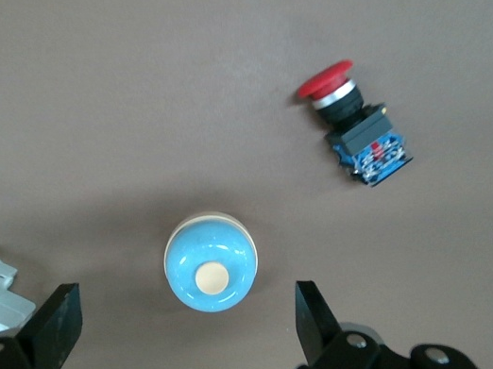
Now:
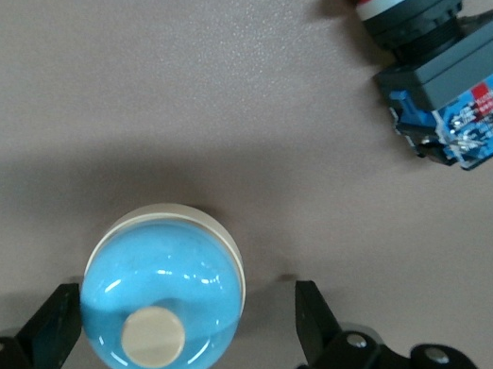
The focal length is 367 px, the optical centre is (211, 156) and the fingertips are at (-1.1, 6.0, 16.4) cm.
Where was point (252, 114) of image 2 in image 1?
[257, 158]
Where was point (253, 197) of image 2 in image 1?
[260, 207]
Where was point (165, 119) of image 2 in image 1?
[208, 162]
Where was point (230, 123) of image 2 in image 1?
[245, 164]
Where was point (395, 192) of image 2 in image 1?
[340, 201]
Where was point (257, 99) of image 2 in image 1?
[260, 150]
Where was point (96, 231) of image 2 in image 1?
[168, 230]
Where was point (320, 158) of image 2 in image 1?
[297, 182]
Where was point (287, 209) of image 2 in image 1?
[280, 213]
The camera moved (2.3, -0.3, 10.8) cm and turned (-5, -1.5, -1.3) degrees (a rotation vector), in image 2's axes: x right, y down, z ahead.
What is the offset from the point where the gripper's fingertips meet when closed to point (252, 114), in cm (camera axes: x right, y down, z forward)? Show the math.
Match in image 1: (257, 158)
Lens distortion: small, but the parallax is too slight for a reliable depth
Depth by eye: about 14.5 cm
Right of the camera = (x - centre x) * depth / focal length = (252 - 211) * 14.5 / 367 = 1.6 cm
Down from the camera = (y - centre y) * depth / focal length = (114 - 156) * 14.5 / 367 = -1.7 cm
From the fingertips = (right, down, depth) - fingertips = (1.6, -1.7, 14.5) - (-1.1, 6.0, 16.4) = (2.7, -7.7, -1.9) cm
Is that point where the fingertips would close? no
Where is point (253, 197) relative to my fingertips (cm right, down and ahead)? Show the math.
Match in image 1: (260, 207)
Lens distortion: small
With the camera's turn undone = (260, 207) rotated by (5, 1.5, 1.3) degrees = (269, 176)
Parallax in y = 176 - 197 = -21 px
Pixels from centre = 176 - 156 = 20 px
Depth = (focal length * move down - pixels from centre * move ahead) / parallax = (367 * (-0.3) - 20 * 10.8) / (-21) = (-110.1 - 216) / (-21) = -326.1 / (-21) = 15.5 cm
Right of the camera = (x - centre x) * depth / focal length = (253 - 211) * 15.5 / 367 = 1.8 cm
Down from the camera = (y - centre y) * depth / focal length = (197 - 156) * 15.5 / 367 = 1.7 cm
From the fingertips = (right, down, depth) - fingertips = (1.8, 1.7, 15.5) - (-1.1, 6.0, 16.4) = (2.9, -4.3, -0.9) cm
Is that point where the fingertips would close? no
